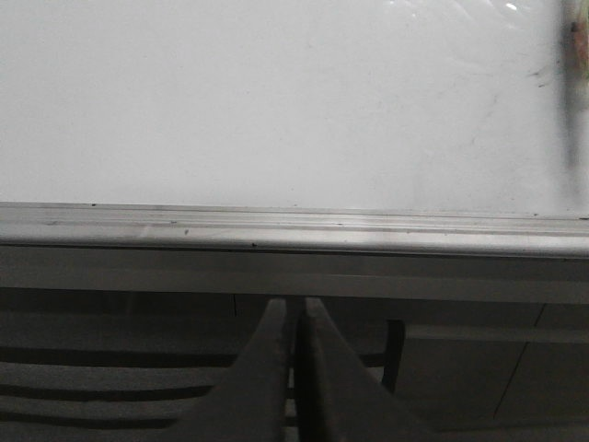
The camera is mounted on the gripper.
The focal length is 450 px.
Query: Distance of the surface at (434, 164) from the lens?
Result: That's 21.9 cm.
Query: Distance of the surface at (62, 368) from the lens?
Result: That's 32.3 cm.
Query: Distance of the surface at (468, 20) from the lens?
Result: That's 22.2 cm.
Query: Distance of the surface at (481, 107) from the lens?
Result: That's 22.0 cm.
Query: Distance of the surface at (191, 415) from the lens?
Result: That's 6.5 cm.
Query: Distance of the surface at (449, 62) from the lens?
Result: That's 22.1 cm.
